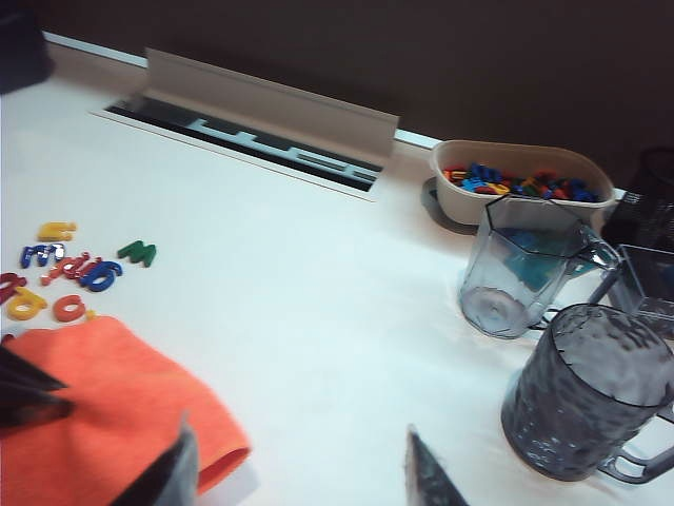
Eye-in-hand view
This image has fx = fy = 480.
How far ahead of the fingertips is the cloth @ (x=94, y=406), measured along the gripper's pointing direction? Use inches. Number only. Answer: 4.2
Report the distance the magnets @ (x=58, y=277) lies ahead of the fingertips along the gripper's heading. Use inches. Number only. Answer: 10.7
Need depth of the dark textured cup @ (x=590, y=391) from the camera. Use inches. Number only. Answer: 10.6
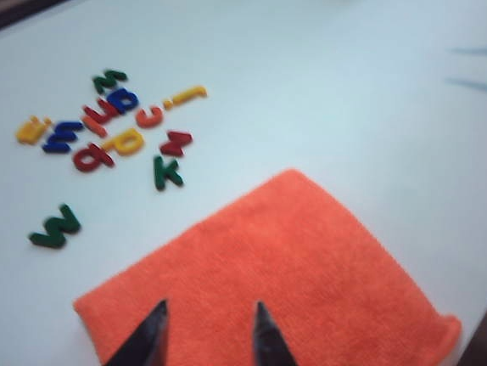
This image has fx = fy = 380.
How far ahead of the fingertips is the letter magnets @ (x=128, y=142), measured along the gripper's pointing direction? Use inches. Number only. Answer: 8.9
Report the distance the orange cloth @ (x=279, y=286) lies ahead of the fingertips along the gripper's heading. Use inches. Number only. Answer: 3.4
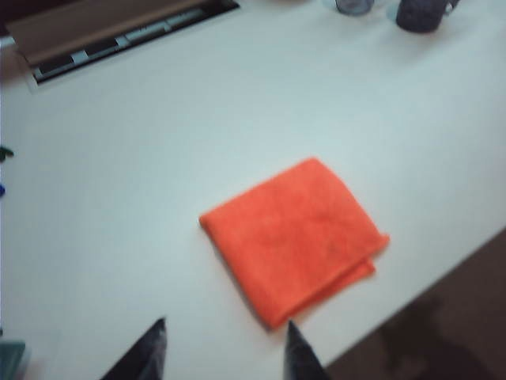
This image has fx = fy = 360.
How far ahead of the fingertips is the orange cloth @ (x=296, y=238), measured along the gripper's pointing direction? Use inches. Number only. Answer: 9.4
